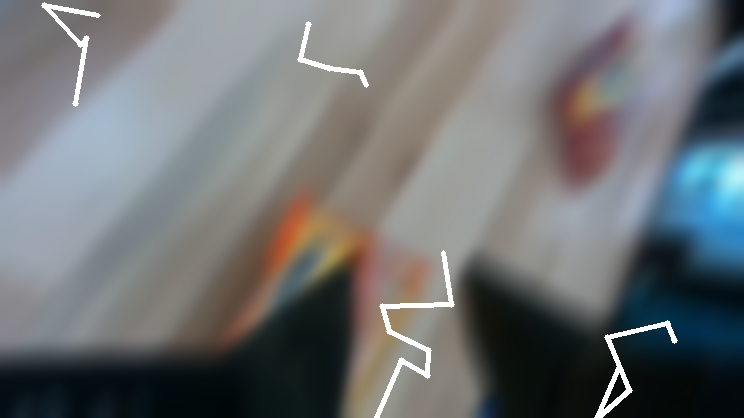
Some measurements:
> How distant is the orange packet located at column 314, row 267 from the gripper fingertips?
About 10.5 cm.
